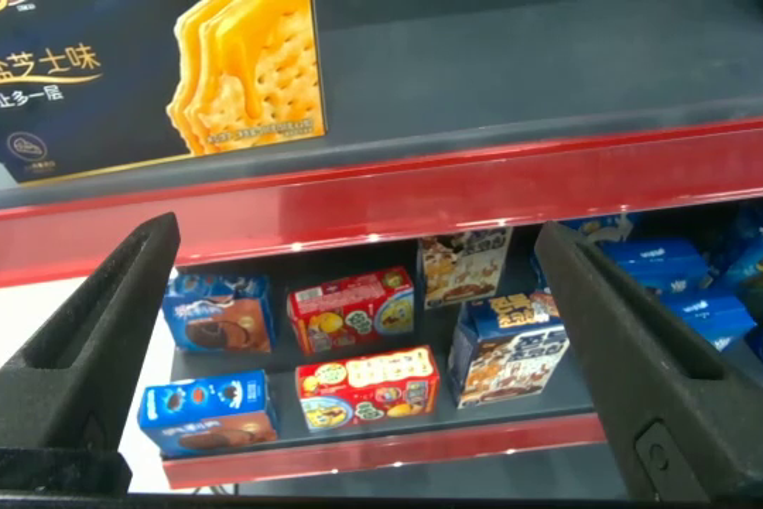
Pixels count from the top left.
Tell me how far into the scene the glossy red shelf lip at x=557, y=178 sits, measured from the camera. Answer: About 228mm
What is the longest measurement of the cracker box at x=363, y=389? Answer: About 139mm
